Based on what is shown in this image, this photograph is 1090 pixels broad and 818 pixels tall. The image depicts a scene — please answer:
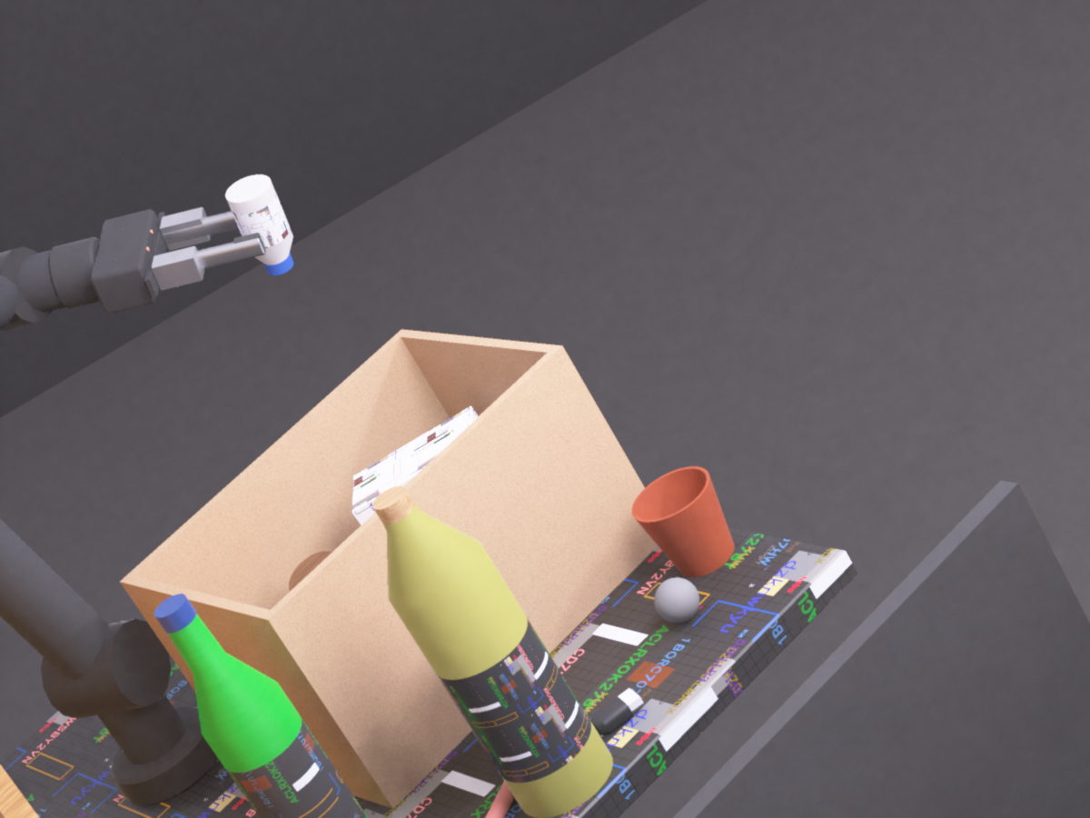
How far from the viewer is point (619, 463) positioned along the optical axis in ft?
9.05

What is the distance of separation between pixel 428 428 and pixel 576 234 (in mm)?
2216

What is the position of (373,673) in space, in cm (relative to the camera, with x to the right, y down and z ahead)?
(-14.9, 22.9, 261.3)

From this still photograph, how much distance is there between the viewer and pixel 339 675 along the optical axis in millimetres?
2592

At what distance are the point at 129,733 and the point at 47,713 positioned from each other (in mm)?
1804

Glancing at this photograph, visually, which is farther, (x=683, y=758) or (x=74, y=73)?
(x=74, y=73)

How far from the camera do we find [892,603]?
232.0cm

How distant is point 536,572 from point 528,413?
14.5 centimetres

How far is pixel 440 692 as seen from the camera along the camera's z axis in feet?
8.72

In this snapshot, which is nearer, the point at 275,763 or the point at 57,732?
the point at 275,763

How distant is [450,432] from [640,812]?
0.99 metres

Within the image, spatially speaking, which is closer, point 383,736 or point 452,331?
point 383,736

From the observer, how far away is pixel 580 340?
15.634 feet

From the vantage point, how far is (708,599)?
2.67m

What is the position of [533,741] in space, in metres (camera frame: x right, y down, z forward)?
(-0.009, 0.272, 2.467)

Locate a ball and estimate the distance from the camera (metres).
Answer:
(677,600), 2.634 metres

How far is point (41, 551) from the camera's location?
201.39 inches

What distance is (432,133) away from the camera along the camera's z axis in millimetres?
5714
